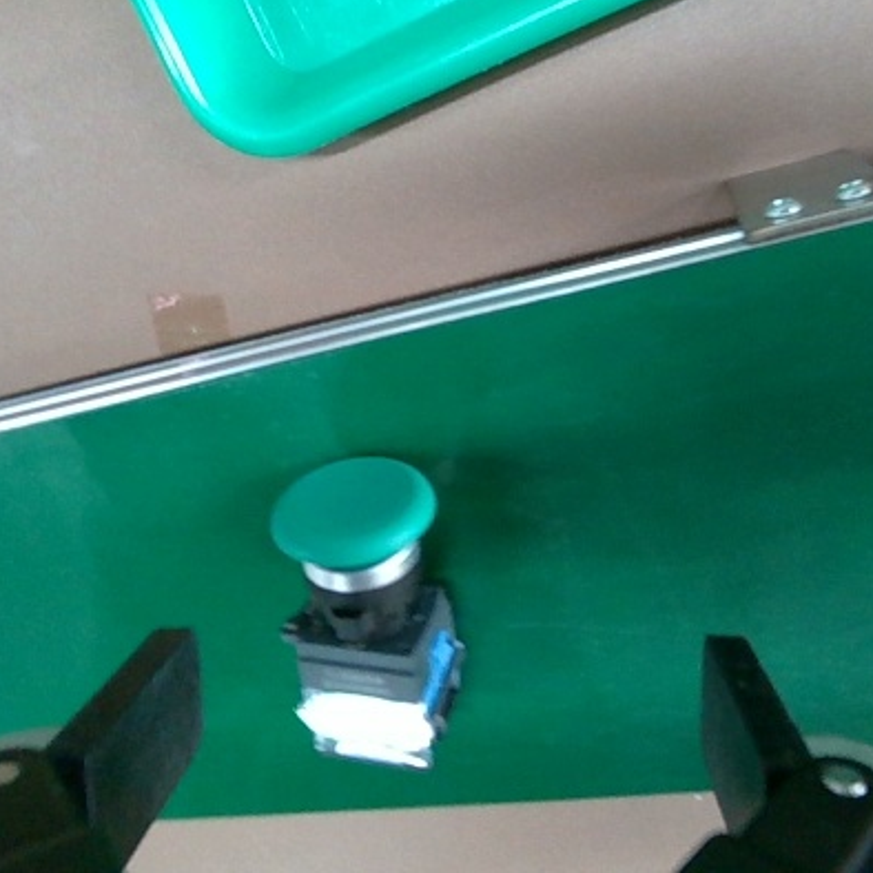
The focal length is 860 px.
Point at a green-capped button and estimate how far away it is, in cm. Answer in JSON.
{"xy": [364, 508], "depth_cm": 20.4}
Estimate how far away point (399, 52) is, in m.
0.238
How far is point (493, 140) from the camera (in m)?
0.256
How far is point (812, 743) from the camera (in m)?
0.223
